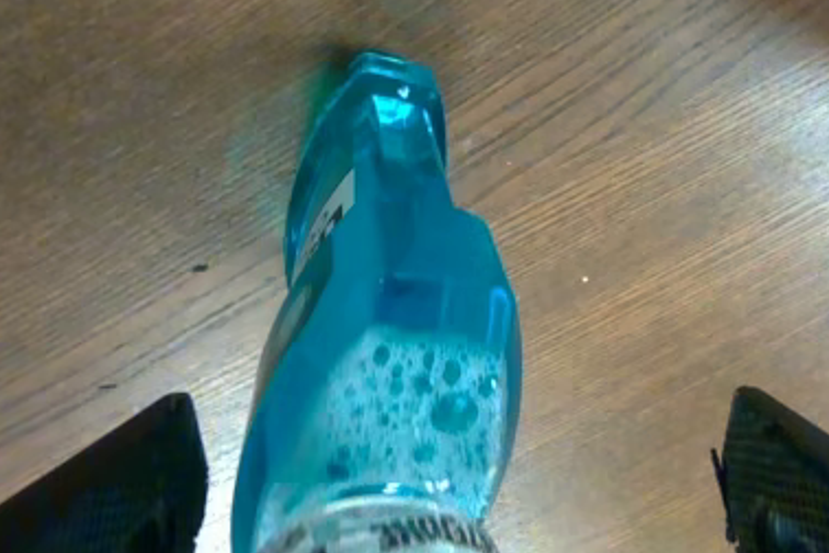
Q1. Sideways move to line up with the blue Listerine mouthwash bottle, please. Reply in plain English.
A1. Roughly 1.0 cm left for the blue Listerine mouthwash bottle.

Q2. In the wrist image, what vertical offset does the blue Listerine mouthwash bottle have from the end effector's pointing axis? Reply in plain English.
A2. 0.6 cm up.

